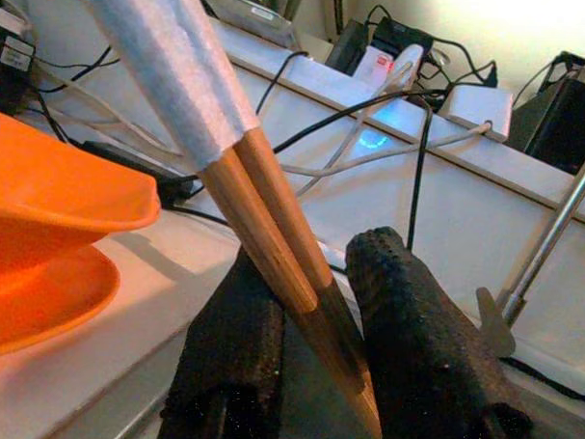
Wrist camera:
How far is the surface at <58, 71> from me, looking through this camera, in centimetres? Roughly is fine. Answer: ~55 cm
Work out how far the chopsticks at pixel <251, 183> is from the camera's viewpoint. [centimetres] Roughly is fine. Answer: ~6 cm
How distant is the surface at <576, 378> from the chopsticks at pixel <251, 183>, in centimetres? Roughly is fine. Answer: ~58 cm
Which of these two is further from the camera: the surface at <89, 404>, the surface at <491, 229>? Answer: The surface at <491, 229>
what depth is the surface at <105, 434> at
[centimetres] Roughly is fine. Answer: ~14 cm
